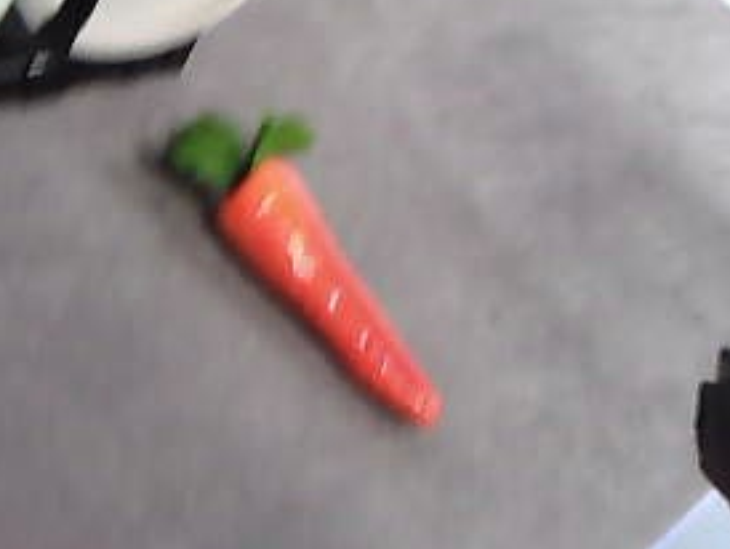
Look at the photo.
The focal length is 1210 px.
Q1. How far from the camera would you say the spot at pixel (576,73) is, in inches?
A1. I'd say 33 inches.

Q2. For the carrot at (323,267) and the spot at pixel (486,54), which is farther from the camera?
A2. The spot at pixel (486,54) is more distant.

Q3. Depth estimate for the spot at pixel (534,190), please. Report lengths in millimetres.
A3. I'd say 719 millimetres.

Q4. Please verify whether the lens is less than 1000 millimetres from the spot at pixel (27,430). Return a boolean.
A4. true

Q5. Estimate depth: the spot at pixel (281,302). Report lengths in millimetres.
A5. About 563 millimetres from the camera.

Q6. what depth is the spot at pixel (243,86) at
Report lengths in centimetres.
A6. The spot at pixel (243,86) sits about 65 centimetres away.

